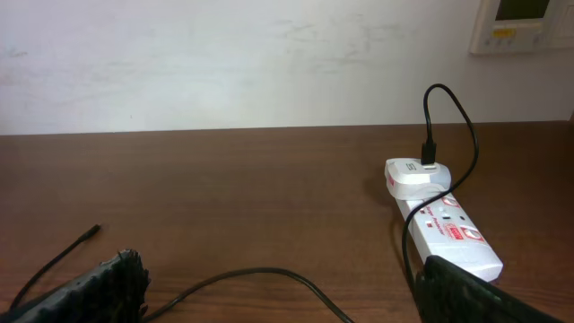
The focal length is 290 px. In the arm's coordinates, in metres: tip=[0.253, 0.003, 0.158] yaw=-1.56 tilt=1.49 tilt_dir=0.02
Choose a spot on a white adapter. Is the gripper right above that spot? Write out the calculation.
White adapter: at (447, 237)
Going straight down, the gripper lands: below the picture
Error right in the picture ≈ 0.157 m
Error up in the picture ≈ 0.155 m
Picture right, in the arm's axes = (cos(yaw), sin(yaw)) = (cos(-1.56), sin(-1.56)) = (0.011, -1.000)
Picture up, in the arm's axes = (-sin(yaw), cos(yaw)) = (1.000, 0.011)
Move = error right × picture right + error up × picture up = 0.157 × (0.011, -1.000) + 0.155 × (1.000, 0.011) = (0.157, -0.155) m
Goal = tip + move = (0.253, 0.003) + (0.157, -0.155) = (0.410, -0.152) m
Length of the move = √(0.157² + (-0.155)²) = 0.221 m
Lined up (within 0.02 m)? 0.221 ≥ 0.02, so no
